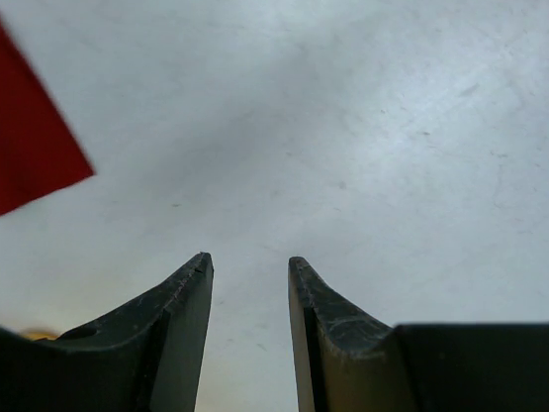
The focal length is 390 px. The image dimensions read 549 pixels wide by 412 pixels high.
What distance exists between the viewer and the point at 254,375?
36.2cm

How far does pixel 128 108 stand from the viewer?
0.271 m

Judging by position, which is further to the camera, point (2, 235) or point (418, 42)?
point (2, 235)

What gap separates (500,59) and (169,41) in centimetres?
21.2

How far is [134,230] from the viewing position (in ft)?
1.010

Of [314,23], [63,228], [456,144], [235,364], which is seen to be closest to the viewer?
[314,23]

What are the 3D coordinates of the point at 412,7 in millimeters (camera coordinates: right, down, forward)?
(84, -121, 242)

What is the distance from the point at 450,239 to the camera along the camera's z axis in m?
0.300

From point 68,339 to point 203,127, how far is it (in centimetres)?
22.0

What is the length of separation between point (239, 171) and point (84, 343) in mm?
227

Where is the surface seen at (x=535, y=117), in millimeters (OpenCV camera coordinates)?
(174, -59, 264)

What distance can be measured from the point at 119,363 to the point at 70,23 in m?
0.264

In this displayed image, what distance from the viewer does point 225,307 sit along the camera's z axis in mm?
333

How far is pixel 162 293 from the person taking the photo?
0.102m

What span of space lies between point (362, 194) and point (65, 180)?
22.5cm

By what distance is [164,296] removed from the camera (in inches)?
3.93

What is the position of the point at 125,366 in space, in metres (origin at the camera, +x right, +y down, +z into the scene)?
(-0.024, 0.026, 0.061)

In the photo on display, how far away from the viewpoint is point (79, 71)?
0.863ft

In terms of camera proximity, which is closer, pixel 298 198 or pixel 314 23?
pixel 314 23

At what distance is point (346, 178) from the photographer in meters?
0.285

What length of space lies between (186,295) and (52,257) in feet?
0.895

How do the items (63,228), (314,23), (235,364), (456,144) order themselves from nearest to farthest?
(314,23) → (456,144) → (63,228) → (235,364)

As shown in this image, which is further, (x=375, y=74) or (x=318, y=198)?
(x=318, y=198)
